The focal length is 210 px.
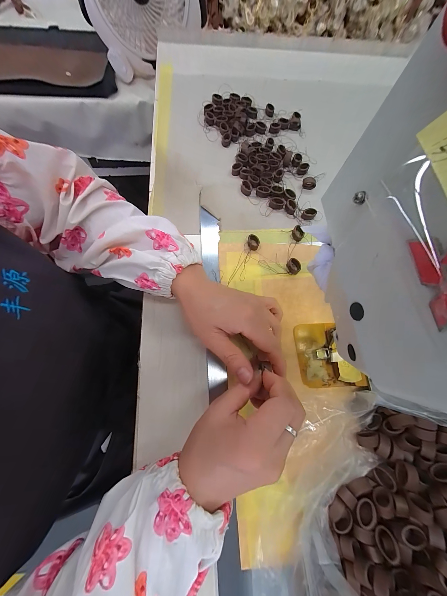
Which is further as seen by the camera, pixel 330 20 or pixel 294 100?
pixel 330 20

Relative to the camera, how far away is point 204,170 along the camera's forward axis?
33.0 centimetres

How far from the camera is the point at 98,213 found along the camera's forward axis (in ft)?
0.716

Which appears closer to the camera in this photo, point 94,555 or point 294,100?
point 94,555

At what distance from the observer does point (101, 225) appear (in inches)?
8.61

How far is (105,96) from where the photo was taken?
0.495 metres

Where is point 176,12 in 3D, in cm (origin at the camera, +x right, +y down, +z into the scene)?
(-11.1, -66.6, 48.3)

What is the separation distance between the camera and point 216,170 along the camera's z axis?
33.3 cm

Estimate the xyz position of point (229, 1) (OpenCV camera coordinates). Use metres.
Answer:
(0.015, -0.809, 0.565)

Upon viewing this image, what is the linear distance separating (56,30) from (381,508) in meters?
1.131

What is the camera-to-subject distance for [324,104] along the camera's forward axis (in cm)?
50.2

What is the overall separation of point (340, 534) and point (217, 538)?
0.403ft

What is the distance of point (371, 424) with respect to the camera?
223 mm

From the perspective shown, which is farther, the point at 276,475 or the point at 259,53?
the point at 259,53

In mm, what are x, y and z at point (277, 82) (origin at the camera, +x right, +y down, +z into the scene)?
(112, -448, 431)

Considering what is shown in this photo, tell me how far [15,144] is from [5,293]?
12.3cm

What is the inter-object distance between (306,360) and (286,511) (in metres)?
0.139

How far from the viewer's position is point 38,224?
0.691ft

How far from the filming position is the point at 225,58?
1.489 feet

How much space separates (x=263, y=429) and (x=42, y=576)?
19.9cm

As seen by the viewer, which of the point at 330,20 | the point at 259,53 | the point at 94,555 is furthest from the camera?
the point at 330,20

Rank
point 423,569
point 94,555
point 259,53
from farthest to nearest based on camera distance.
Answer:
point 259,53 > point 423,569 > point 94,555
